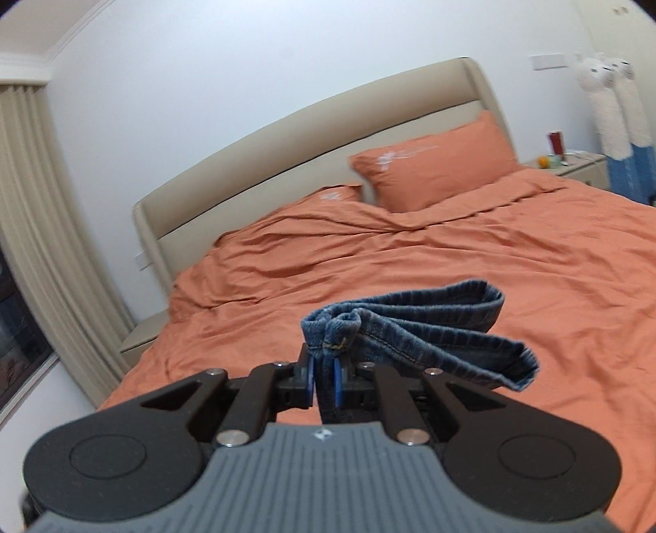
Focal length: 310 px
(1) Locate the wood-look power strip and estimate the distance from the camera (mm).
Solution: can't see any wood-look power strip
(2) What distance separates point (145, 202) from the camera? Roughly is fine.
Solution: 1376 mm
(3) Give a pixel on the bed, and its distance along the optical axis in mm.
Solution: (471, 262), 629 mm
